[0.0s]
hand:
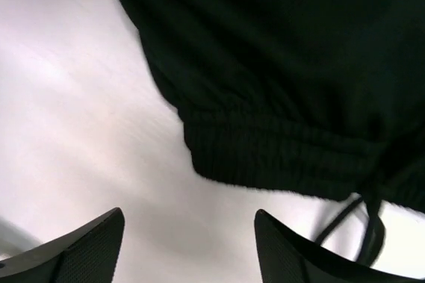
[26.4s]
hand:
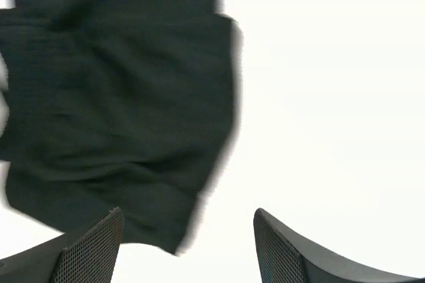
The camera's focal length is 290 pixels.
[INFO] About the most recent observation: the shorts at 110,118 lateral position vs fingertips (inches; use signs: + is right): -3
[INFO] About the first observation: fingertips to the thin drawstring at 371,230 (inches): 5
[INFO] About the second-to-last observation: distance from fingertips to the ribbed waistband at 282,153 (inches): 3
